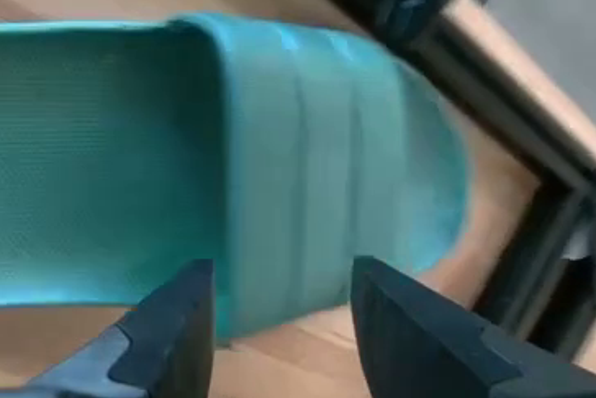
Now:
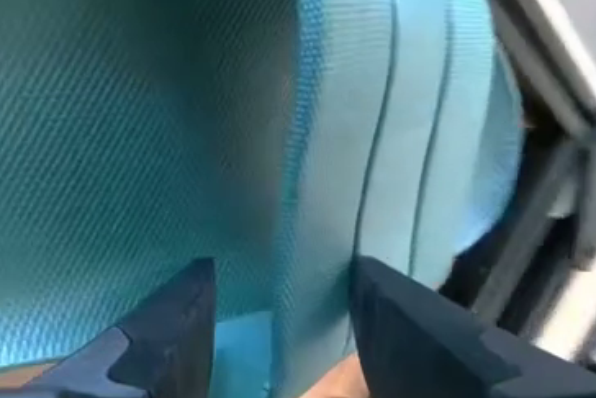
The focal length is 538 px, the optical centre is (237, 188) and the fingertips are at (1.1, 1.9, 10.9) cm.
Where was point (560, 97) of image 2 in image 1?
[559, 160]
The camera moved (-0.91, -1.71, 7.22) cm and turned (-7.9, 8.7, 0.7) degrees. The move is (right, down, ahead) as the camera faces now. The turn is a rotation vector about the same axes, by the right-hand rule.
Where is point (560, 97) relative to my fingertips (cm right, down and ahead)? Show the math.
In image 1: (559, 160)
Lens distortion: small
With the camera's turn undone = (559, 160) rotated by (7.9, -8.7, -0.7) degrees = (460, 86)
Parallax in x = 460 - 560 = -100 px
Pixels from centre = 460 - 237 = 223 px
Depth = (focal length * move right - pixels from centre * move ahead) / parallax = (538 * (-0.91) - 223 * 7.22) / (-100) = (-489.58 - 1610.06) / (-100) = -2099.64 / (-100) = 21.0 cm
Right of the camera ≈ 12.8 cm
Down from the camera ≈ -3.6 cm
From the fingertips = (right, down, depth) - fingertips = (12.8, -3.6, 21.0) - (1.1, 1.9, 10.9) = (11.7, -5.5, 10.1) cm
Between the fingers? no
